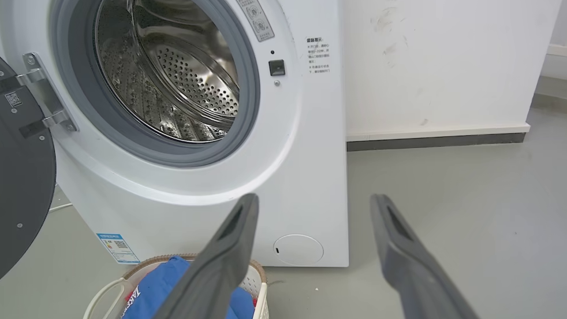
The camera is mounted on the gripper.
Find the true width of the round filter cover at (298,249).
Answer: 11.2 centimetres
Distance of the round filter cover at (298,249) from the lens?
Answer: 64.5 centimetres
